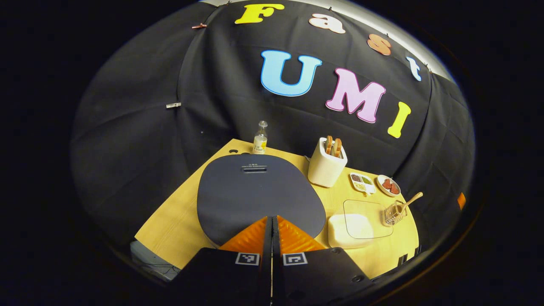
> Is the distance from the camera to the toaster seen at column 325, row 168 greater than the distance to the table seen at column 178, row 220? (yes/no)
yes
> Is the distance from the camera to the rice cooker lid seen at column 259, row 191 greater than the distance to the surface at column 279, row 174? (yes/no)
no
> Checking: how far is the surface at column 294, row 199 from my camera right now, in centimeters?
approximately 23.1 centimeters
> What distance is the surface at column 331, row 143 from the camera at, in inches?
approximately 20.4 inches
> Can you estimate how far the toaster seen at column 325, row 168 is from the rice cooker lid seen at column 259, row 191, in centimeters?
approximately 35.8 centimeters
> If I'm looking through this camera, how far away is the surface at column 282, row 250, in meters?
approximately 0.081 meters
